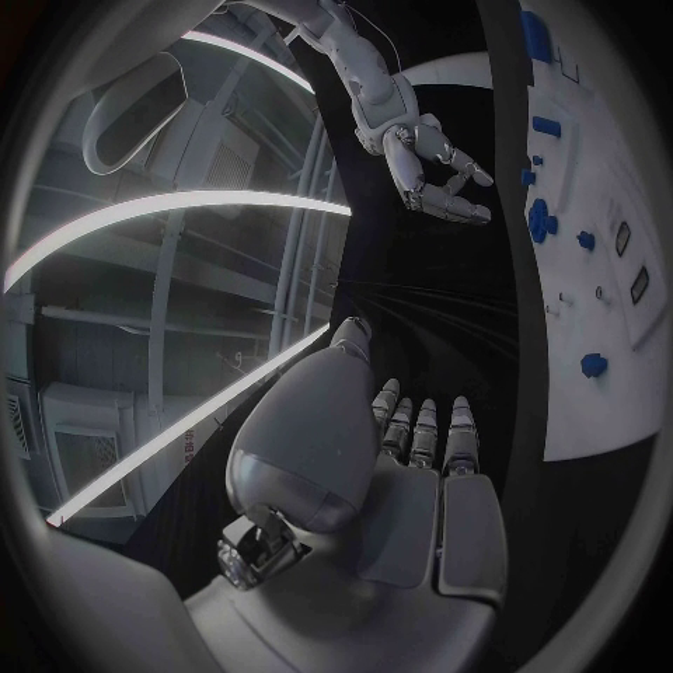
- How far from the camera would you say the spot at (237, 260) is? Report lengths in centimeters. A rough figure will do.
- Looks like 204 cm.
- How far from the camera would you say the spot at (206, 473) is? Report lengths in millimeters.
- The depth is 650 mm.
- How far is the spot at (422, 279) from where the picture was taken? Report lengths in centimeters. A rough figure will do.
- 113 cm, roughly.
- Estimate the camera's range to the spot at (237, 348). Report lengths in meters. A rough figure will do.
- Looks like 2.26 m.
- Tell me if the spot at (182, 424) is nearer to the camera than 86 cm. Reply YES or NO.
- NO
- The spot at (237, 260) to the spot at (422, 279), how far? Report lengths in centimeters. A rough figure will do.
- Straight line: 205 cm.
